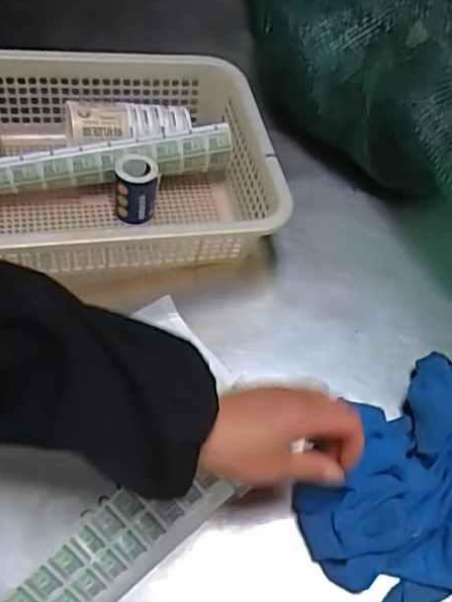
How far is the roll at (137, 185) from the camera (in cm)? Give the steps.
Endpoints: (136, 153), (136, 225)
Actual size ~ 7.7 cm
Size in the image = 225 - 153 = 72 px
Focal length ~ 620 px
Distance from the camera = focal length * actual size / size in the image = 620 * 7.7 / 72 = 66.3 cm
